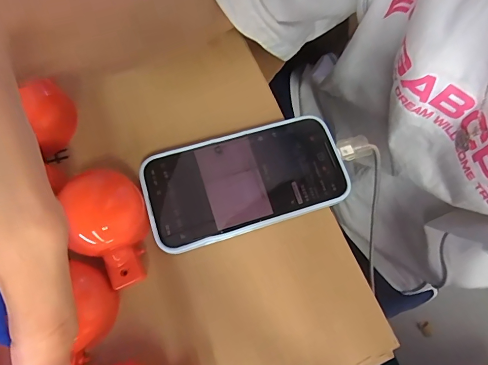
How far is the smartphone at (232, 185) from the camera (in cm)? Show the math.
Edge pixels: (146, 209), (337, 150)
Actual size across the line of sight ≈ 14.8 cm
Size in pixels = √((337 - 146)² + (209 - 150)²) = 200 px
Focal length ≈ 360 px
Depth = focal length × actual size / size in pixels = 360 × 14.8 / 200 = 26.6 cm
